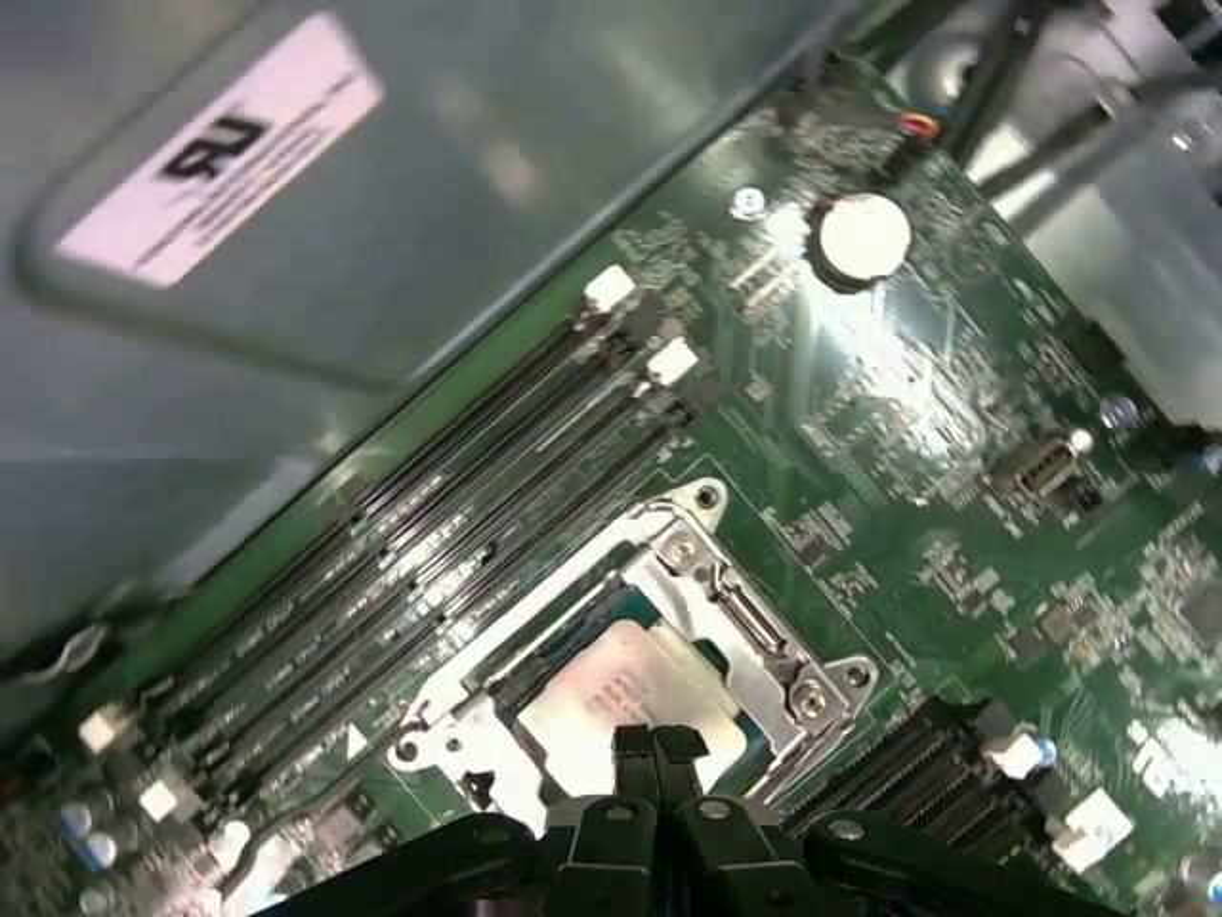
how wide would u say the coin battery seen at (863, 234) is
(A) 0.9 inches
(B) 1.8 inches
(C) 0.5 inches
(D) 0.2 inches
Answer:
(A)
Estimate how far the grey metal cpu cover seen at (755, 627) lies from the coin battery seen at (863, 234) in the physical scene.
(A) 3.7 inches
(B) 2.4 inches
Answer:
(A)
